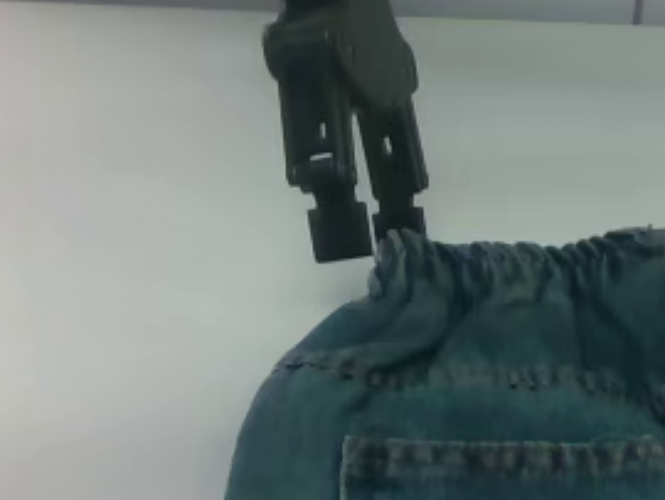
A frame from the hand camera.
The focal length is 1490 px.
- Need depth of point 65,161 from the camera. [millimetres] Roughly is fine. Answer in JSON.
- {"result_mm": 659}
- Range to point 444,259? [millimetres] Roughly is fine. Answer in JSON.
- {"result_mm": 515}
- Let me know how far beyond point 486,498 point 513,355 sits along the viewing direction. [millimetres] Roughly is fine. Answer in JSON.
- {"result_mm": 65}
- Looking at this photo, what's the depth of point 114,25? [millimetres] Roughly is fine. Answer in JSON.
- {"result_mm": 836}
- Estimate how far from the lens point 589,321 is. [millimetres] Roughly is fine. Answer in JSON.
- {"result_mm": 505}
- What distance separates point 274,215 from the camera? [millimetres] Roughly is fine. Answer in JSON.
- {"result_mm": 616}
